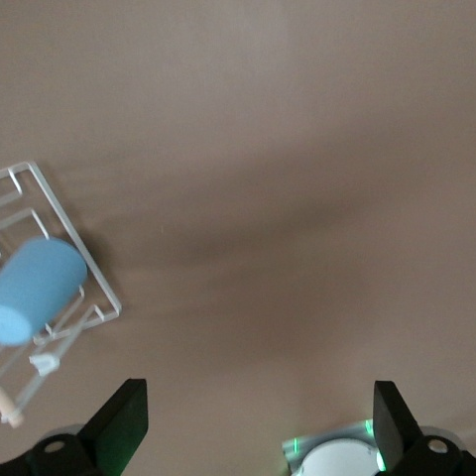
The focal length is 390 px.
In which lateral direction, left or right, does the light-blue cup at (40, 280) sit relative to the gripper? Looks like left.
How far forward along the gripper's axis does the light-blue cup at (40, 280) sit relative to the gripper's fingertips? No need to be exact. 25 cm forward.
